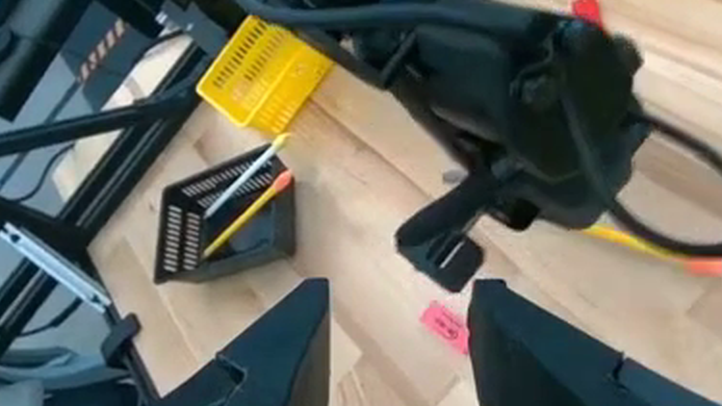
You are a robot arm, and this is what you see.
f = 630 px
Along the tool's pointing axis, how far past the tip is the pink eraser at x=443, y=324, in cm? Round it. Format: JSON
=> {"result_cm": 34}
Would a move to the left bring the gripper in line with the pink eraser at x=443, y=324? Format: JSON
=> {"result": false}
